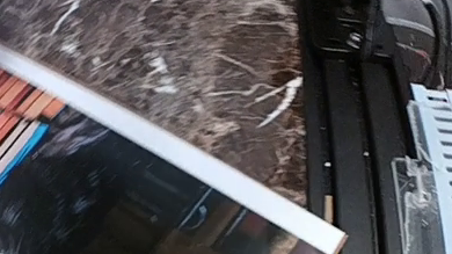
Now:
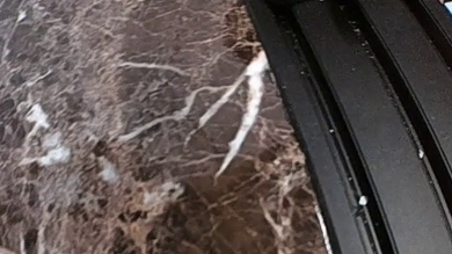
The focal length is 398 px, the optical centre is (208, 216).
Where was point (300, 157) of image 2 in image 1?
[303, 132]
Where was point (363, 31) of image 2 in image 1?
[358, 85]
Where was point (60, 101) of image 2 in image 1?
[176, 61]
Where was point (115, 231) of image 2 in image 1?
[194, 136]
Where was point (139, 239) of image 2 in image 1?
[208, 143]
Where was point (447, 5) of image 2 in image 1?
[412, 85]
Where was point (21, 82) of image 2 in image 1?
[149, 41]
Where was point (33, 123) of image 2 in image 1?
[154, 67]
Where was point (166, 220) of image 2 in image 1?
[225, 139]
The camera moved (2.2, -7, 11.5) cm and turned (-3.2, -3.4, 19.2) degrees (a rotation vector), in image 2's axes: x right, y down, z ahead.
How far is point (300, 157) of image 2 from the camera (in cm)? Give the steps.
In image 1: (303, 132)
Lens distortion: small
Corrected for the turn = (303, 132) rotated by (3.2, 3.4, -19.2) degrees = (292, 76)
Parallax in y = 76 − 157 = -81 px
Pixels from centre = 76 − 216 = -140 px
Depth = (focal length × move down − pixels from centre × move ahead) ÷ parallax = (398 × (-7) − (-140) × 11.5) ÷ (-81) = (-2786 − (-1610)) ÷ (-81) = -1176 ÷ (-81) = 14.5 cm
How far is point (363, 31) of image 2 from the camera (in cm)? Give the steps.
In image 1: (358, 85)
Lens distortion: too large to triangulate
Depth ≈ 15.3 cm
